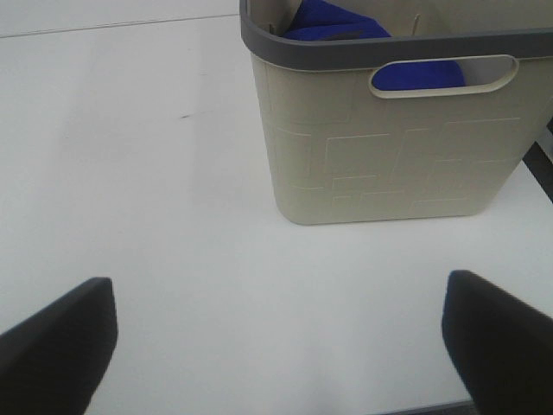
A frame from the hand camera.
The surface at (424, 70) and the blue cloth seen at (332, 20) are 0.160 m apart.
Of the surface at (401, 310) and the blue cloth seen at (332, 20), nearest the camera position is the surface at (401, 310).
The range from the camera to the surface at (296, 105) is 0.294 m.
The real-world distance between the surface at (58, 230) and the surface at (296, 105) is approximately 0.289 m.
With the surface at (314, 251) set to zero depth, the surface at (424, 70) sits at 0.084 m.
The distance separating the surface at (314, 251) and the surface at (401, 310) is roughly 0.093 m.
The distance between the lens and the surface at (168, 341) is 0.360 m.
The range from the camera to the surface at (58, 230) is 0.436 m.
